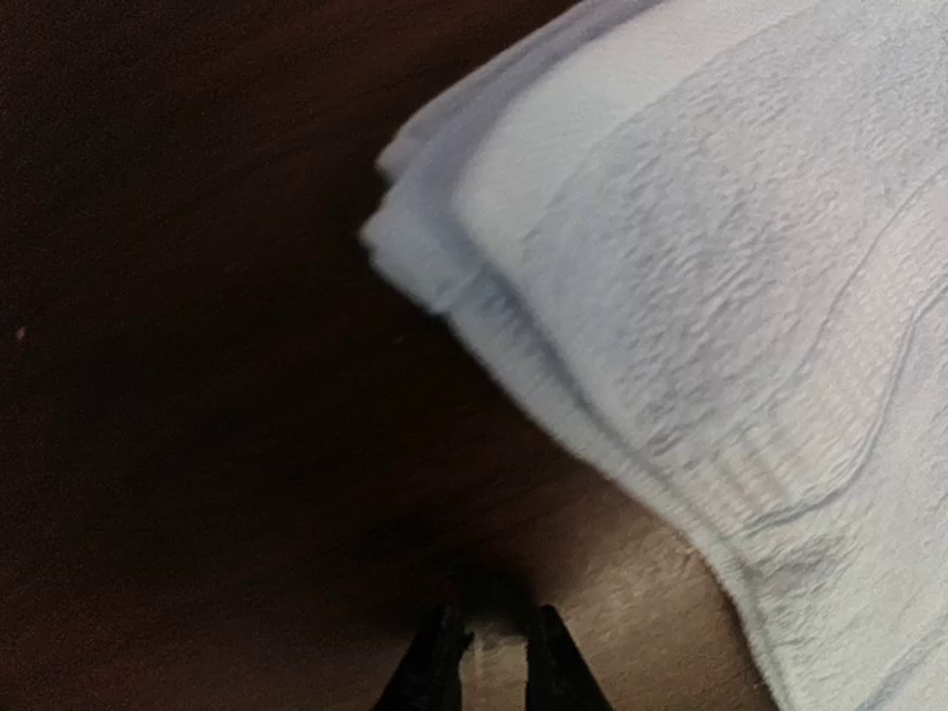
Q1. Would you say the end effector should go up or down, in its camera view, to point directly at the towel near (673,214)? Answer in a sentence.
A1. In the wrist camera frame, the gripper points at the towel by going up.

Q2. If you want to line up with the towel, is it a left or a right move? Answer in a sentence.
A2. To center on the towel, the arm must translate right.

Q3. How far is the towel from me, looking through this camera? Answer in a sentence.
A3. From where the picture was taken, the towel is about 8.6 cm away.

